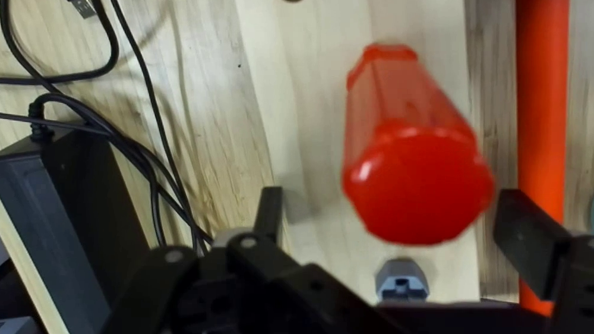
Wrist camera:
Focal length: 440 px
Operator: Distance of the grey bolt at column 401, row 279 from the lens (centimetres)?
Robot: 16.4
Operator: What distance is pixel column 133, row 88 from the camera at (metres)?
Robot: 0.287
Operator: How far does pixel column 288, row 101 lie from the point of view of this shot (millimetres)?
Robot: 147
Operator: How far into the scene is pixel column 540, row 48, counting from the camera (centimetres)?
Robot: 17.5
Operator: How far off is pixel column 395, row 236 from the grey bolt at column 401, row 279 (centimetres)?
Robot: 9.6
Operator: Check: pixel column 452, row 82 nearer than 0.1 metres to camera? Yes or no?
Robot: No.
